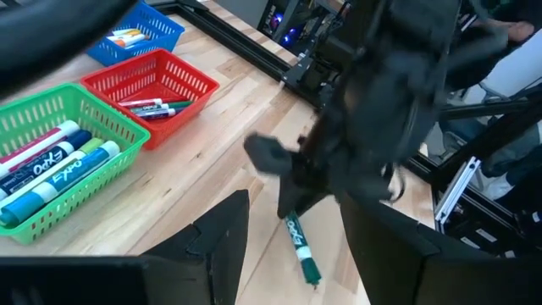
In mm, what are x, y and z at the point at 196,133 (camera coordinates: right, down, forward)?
(-118, -33, 420)

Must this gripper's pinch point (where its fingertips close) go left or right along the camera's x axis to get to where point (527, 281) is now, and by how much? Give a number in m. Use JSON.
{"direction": "right", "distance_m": 0.025}

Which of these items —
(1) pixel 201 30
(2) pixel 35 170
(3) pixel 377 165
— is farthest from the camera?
(1) pixel 201 30

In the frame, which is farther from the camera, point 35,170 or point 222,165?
point 222,165

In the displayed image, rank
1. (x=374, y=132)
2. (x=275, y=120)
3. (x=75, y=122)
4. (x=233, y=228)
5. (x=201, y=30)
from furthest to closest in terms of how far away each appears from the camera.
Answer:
(x=201, y=30)
(x=275, y=120)
(x=75, y=122)
(x=374, y=132)
(x=233, y=228)

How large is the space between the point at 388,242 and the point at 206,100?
387 mm

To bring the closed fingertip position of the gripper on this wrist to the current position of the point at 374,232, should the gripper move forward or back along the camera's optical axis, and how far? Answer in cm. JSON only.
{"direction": "back", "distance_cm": 2.9}

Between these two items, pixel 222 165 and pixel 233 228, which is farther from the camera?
pixel 222 165

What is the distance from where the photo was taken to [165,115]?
407mm

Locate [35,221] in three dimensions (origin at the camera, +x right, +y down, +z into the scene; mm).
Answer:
(-191, 53, 218)

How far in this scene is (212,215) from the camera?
0.080 metres

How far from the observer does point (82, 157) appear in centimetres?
28.9

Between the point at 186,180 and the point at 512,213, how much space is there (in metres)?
0.762

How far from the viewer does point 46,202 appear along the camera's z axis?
248 millimetres

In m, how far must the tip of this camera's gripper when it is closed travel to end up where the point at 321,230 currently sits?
0.310

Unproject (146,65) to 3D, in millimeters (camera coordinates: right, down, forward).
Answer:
(-192, -136, 414)

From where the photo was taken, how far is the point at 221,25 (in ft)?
2.219

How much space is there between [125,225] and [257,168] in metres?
0.152

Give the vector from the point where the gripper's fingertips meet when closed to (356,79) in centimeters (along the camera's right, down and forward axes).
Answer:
(5.3, -7.6, 9.6)

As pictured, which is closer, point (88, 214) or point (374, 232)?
point (374, 232)

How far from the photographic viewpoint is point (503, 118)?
504mm

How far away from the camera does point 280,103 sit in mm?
581

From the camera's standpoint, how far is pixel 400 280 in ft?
0.223

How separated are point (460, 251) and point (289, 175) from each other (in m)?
0.252

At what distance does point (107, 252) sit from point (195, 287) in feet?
0.878

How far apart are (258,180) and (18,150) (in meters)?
0.275

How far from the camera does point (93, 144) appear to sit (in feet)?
1.016
